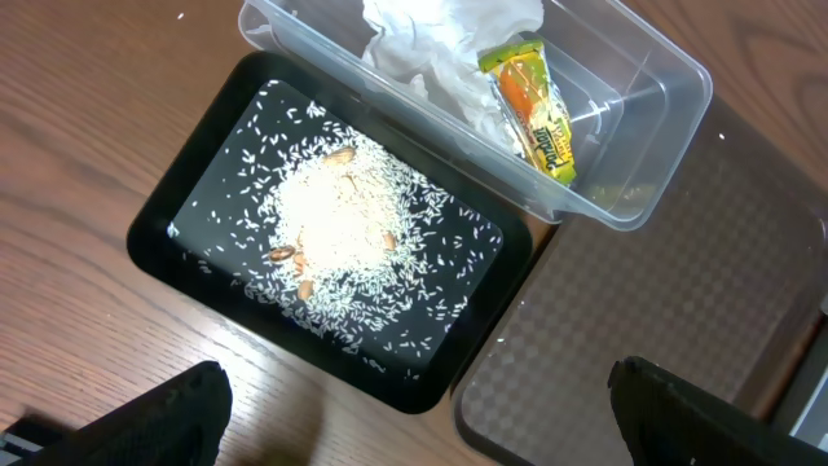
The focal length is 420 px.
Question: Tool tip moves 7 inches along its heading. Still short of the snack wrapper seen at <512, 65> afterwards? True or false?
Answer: True

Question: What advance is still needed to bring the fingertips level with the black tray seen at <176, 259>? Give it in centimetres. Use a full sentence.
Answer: Counting only the direction the gripper points, the black tray seen at <176, 259> is ahead of the jaw tips by 22.1 centimetres.

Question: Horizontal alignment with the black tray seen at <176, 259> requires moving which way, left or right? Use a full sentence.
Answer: Relative to the end effector, the black tray seen at <176, 259> falls on the left.

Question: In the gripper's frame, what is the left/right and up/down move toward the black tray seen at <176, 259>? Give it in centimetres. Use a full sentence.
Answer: To center the black tray seen at <176, 259> on the tool axis, the gripper moves 19.3 centimetres left and 9.4 centimetres down.

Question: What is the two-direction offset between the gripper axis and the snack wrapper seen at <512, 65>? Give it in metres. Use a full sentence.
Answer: Aligning the claw with the snack wrapper seen at <512, 65> in the end effector's frame takes 0.076 metres right and 0.046 metres up.

